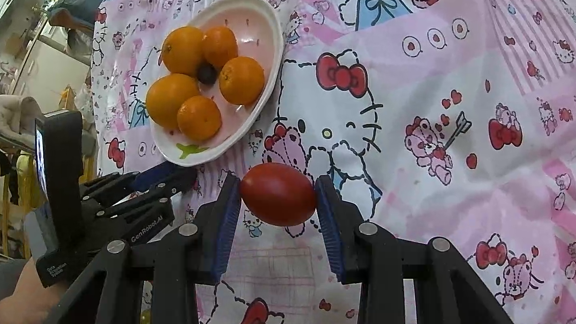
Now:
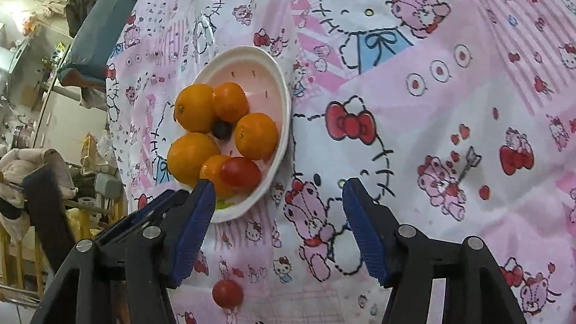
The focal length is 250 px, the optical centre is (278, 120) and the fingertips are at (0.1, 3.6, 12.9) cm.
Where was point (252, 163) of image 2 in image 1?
[233, 108]
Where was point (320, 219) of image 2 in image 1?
[299, 168]
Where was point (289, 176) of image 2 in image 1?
[271, 121]
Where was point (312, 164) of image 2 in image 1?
[298, 109]
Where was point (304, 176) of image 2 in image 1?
[288, 121]
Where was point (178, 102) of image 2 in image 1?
[166, 43]
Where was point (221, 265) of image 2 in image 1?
[187, 215]
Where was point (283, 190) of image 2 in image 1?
[263, 137]
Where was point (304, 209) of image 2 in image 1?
[284, 156]
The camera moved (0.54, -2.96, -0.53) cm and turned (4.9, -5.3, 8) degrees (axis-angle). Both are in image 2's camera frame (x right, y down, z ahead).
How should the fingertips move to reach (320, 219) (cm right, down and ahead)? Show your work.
Match in image 1: (299, 168)
Lens distortion: too large to triangulate
Depth by eye ~ 18.0 cm
Right of the camera ~ 3.3 cm
Down from the camera ~ 7.6 cm
From the fingertips = (right, down, depth) - fingertips = (3.3, 7.6, 18.0) - (0.1, 3.6, 12.9) = (3.2, 4.0, 5.1) cm
Would the fingertips close on that exact spot? no
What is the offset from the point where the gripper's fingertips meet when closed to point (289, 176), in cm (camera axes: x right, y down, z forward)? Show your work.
Match in image 1: (271, 121)
Lens distortion: small
With the camera's turn undone = (271, 121) rotated by (-4.9, 5.3, -8) degrees = (296, 142)
Disparity in y = 142 - 176 = -34 px
Pixels from centre = 142 - 120 = 22 px
Depth = (focal length * move down - pixels from centre * move ahead) / disparity = (250 * (-2.96) - 22 * (-0.53)) / (-34) = (-740 - (-11.66)) / (-34) = -728.34 / (-34) = 21.4 cm
Right of the camera = (x - centre x) * depth / focal length = (289 - 278) * 21.4 / 250 = 0.9 cm
Down from the camera = (y - centre y) * depth / focal length = (176 - 120) * 21.4 / 250 = 4.8 cm
From the fingertips = (right, down, depth) - fingertips = (0.9, 4.8, 21.4) - (0.1, 3.6, 12.9) = (0.8, 1.2, 8.5) cm
Would the fingertips close on that exact spot? no
